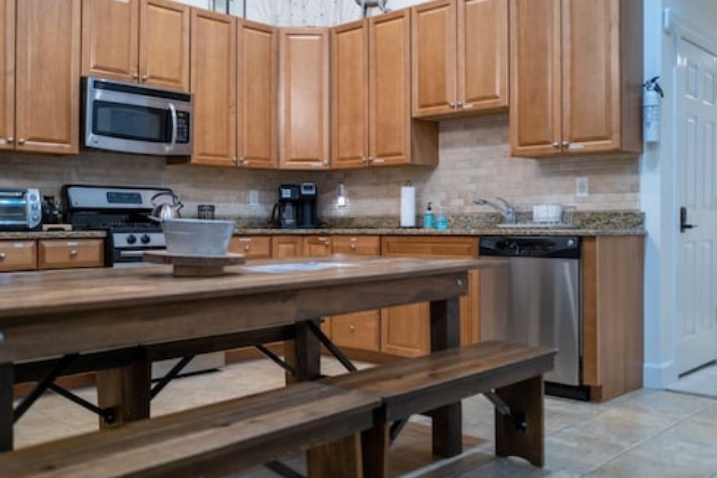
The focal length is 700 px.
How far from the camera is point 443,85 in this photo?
15.4 ft

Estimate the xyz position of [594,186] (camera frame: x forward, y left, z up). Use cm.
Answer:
(431, -145, 32)

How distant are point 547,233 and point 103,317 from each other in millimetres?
2685

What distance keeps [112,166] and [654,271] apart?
140 inches

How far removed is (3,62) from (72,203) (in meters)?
0.92

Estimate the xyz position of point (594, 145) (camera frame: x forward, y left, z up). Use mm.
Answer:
(3961, -1336, 528)

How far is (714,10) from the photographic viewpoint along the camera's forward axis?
4.68 metres

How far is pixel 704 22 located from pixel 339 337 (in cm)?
319

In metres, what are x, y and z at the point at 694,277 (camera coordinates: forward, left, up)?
(4.45, -2.12, -0.24)

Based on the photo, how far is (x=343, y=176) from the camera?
5.76m

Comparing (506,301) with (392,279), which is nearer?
(392,279)

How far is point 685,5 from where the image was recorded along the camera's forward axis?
14.0 feet

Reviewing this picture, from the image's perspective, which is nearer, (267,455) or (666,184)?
(267,455)

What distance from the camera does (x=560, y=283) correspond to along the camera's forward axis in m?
3.78

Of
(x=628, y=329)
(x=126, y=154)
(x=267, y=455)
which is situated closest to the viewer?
(x=267, y=455)

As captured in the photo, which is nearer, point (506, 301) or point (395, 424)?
point (395, 424)

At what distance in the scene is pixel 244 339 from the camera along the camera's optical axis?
9.82 feet

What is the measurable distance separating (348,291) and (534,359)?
2.70 ft

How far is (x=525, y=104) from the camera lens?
168 inches

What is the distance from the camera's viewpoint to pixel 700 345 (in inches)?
179

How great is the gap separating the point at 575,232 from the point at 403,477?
67.5 inches

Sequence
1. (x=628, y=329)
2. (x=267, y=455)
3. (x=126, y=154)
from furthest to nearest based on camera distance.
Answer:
(x=126, y=154) > (x=628, y=329) > (x=267, y=455)

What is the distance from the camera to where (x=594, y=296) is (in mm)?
3669
